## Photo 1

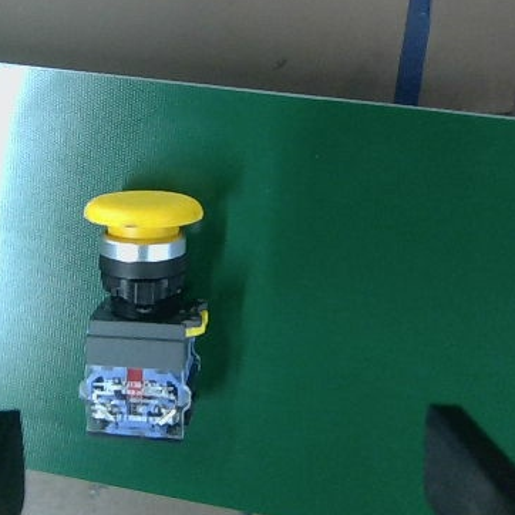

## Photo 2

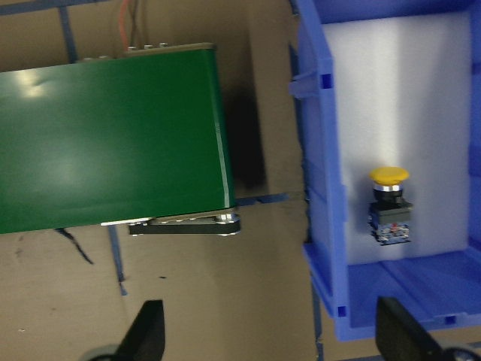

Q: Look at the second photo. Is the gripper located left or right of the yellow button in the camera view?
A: left
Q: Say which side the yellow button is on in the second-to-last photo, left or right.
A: left
